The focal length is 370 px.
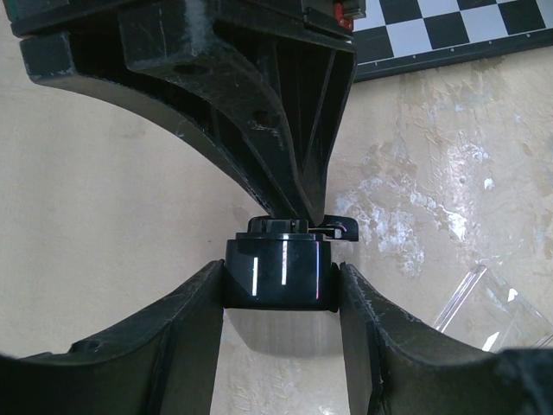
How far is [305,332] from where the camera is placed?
1.019ft

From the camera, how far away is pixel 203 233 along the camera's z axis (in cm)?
34.3

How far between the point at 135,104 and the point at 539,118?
359mm

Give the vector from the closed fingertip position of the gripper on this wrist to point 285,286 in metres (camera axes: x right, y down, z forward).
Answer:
(0.001, 0.001, -0.022)

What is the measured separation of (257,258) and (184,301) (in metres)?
0.033

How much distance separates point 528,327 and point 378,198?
16.2 centimetres

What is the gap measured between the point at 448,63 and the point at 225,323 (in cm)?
31.1

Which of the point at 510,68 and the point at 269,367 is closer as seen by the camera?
the point at 269,367

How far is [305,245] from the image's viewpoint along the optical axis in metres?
0.128

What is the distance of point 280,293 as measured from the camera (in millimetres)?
126

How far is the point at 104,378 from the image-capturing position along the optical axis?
54 mm

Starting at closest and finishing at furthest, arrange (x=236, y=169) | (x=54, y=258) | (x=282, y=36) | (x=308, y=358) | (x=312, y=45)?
(x=282, y=36), (x=312, y=45), (x=236, y=169), (x=308, y=358), (x=54, y=258)

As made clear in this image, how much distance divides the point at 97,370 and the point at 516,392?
5.2 cm

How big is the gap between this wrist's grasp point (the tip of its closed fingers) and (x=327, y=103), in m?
0.072

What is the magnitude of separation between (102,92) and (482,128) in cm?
33.1

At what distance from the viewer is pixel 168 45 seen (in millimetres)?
77

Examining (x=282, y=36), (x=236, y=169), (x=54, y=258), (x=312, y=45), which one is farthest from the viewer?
(x=54, y=258)

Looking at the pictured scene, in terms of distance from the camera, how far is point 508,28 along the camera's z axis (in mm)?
329

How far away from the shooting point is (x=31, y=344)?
34.0cm

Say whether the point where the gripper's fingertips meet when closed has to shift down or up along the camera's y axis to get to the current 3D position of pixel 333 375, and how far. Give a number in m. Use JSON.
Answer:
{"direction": "down", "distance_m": 0.112}

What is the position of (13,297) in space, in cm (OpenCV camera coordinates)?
(-24.0, 8.3, 35.2)

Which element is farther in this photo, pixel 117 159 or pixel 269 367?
pixel 117 159

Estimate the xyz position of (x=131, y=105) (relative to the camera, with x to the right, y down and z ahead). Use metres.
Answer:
(-0.044, -0.031, 0.116)

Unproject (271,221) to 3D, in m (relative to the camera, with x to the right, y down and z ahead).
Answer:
(-0.002, 0.005, 0.136)

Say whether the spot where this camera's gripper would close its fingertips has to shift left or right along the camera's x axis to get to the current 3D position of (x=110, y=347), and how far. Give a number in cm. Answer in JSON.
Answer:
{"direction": "left", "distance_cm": 3.4}

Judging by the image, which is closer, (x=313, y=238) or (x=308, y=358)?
(x=313, y=238)

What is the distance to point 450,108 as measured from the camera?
339mm
